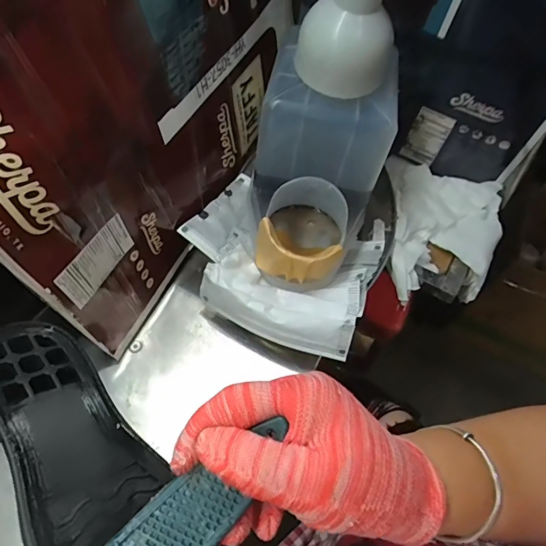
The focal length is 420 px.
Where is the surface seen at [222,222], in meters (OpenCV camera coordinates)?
(-0.059, -0.060, 0.496)

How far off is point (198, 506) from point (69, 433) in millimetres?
98

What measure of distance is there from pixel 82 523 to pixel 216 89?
1.331ft

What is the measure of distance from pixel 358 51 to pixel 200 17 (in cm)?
14.9

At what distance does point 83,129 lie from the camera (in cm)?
31.1

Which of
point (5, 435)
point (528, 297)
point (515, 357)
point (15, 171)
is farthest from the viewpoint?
point (515, 357)

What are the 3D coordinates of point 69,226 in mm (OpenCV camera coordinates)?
(-160, -37, 333)

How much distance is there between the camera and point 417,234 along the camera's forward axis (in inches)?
20.69

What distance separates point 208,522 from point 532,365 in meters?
1.231

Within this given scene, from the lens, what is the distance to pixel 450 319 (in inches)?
47.79

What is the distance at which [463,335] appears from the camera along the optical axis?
4.031 feet

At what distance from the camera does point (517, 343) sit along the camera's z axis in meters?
1.134

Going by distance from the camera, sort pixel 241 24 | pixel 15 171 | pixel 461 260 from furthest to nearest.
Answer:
pixel 461 260 → pixel 241 24 → pixel 15 171

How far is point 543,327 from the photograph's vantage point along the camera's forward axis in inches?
40.90

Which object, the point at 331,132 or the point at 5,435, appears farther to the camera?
the point at 331,132

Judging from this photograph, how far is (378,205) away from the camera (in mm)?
530

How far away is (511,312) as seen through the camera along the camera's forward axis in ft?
3.463

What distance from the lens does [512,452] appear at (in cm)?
25.3

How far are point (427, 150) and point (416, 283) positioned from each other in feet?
0.630

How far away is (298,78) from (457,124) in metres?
0.227

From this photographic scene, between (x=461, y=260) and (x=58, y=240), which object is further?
(x=461, y=260)

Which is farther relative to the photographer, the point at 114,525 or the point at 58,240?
the point at 58,240

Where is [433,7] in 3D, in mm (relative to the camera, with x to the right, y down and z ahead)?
(165, -274, 436)
